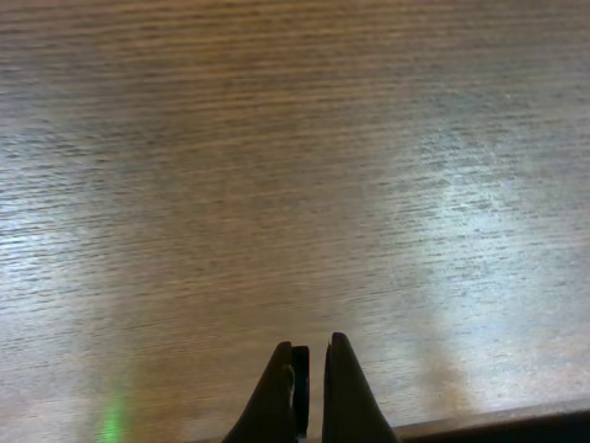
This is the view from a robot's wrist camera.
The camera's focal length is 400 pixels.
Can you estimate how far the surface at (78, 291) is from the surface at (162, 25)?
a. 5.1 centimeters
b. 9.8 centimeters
b. 9.8 centimeters
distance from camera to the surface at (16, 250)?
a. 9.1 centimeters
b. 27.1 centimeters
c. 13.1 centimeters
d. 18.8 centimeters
c. 13.1 centimeters
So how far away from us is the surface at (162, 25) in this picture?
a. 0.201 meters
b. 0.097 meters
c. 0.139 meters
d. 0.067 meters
b. 0.097 meters
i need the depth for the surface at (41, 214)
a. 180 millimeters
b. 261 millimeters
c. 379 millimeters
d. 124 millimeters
d. 124 millimeters
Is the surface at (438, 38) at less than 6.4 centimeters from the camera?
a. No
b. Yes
a. No
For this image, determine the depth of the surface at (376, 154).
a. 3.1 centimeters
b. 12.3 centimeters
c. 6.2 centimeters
b. 12.3 centimeters
